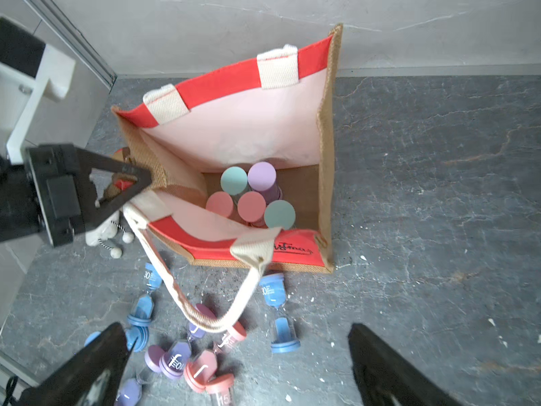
The forward offset of the canvas bag at (251, 113) from the gripper's fingertips along the gripper's axis is 23.1 centimeters.
Aligning the claw with the canvas bag at (251, 113) in the gripper's frame takes 0.9 centimeters to the right and 5.6 centimeters up.
